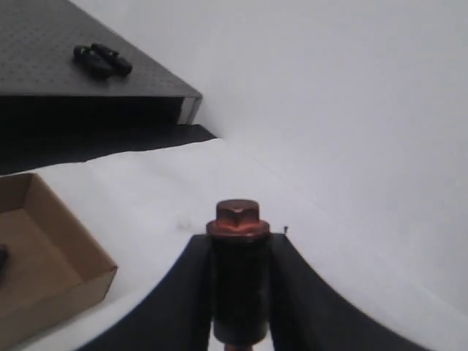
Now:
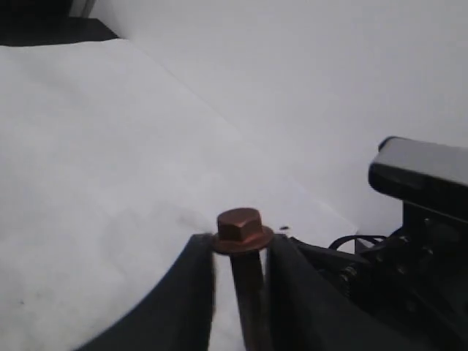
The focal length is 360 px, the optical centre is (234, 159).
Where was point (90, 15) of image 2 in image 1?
[193, 122]
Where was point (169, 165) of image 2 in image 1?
hidden
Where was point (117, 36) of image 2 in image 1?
[215, 136]
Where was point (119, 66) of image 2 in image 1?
[216, 160]
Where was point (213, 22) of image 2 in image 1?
[294, 117]
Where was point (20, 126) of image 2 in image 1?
[144, 212]
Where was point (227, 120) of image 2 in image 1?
[313, 201]
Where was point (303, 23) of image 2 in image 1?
[379, 110]
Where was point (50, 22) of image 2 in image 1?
[165, 130]
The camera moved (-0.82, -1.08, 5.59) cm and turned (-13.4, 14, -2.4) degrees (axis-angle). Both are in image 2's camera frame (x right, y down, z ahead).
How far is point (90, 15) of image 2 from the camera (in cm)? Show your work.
Same point in image 1: (193, 122)
Lens distortion: small
Without the rotation = (193, 122) rotated by (13.4, -14, 2.4) degrees = (98, 24)
Shift in y = 24 − 15 = 9 px, too small to triangulate
Depth ≈ 68.5 cm
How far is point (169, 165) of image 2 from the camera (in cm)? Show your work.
Same point in image 1: hidden, so can't triangulate
Depth ≈ 49.3 cm
